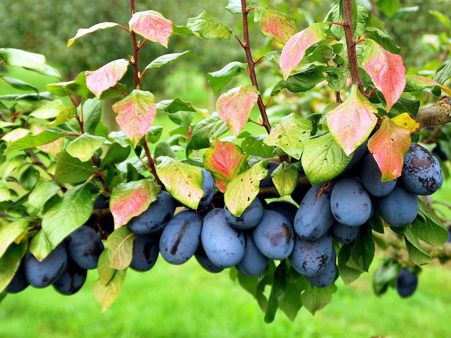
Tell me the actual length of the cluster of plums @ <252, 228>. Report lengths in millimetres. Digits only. 362
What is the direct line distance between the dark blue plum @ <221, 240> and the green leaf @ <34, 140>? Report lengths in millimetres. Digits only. 170
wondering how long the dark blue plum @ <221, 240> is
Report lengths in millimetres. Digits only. 50
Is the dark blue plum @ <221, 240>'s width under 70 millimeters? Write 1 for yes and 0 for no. 1
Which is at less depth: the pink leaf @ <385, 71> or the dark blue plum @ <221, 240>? pink leaf
